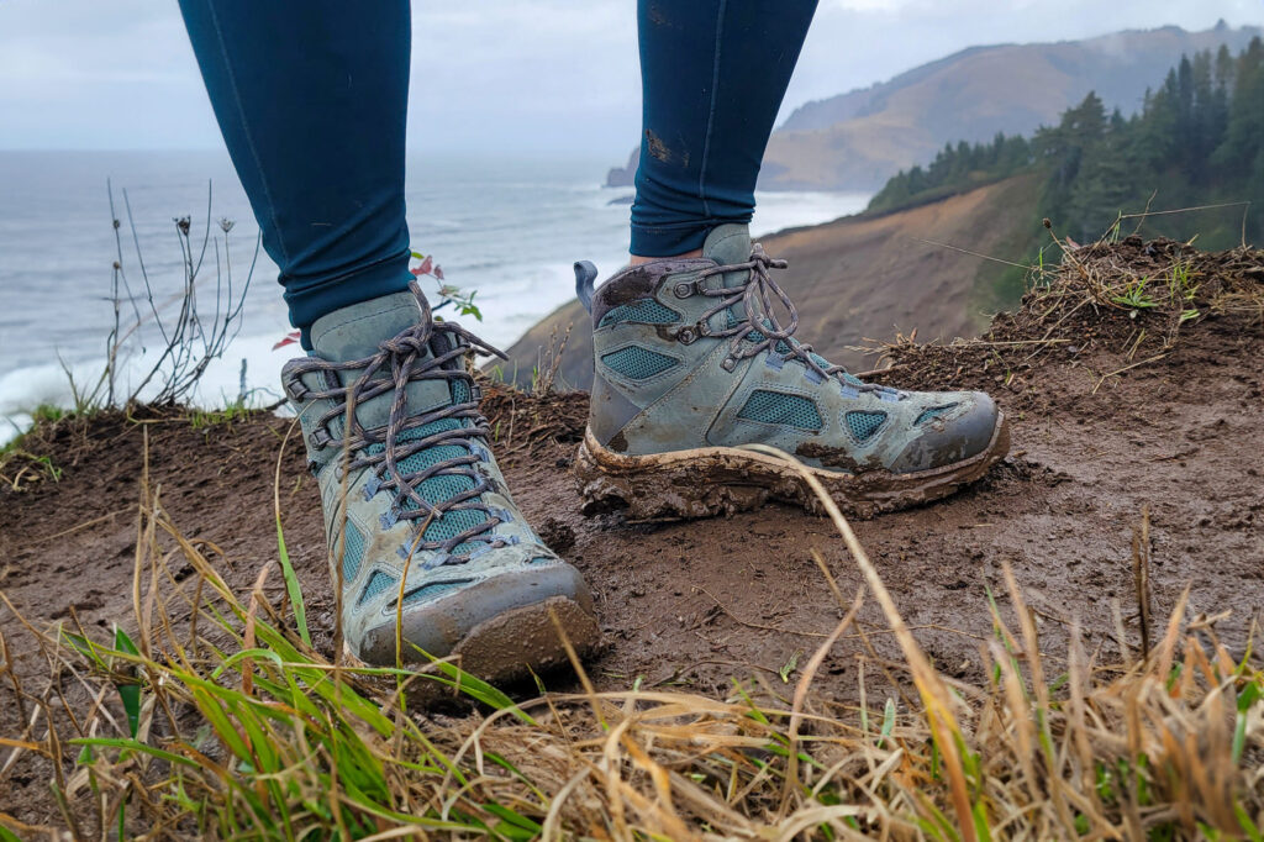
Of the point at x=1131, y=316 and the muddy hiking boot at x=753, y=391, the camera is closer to the muddy hiking boot at x=753, y=391.
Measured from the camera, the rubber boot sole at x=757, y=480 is 82 cm away.
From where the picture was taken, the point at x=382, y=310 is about 72 cm away.
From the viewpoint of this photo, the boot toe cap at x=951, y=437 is 80 cm away.
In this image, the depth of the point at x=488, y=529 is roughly 68 cm.
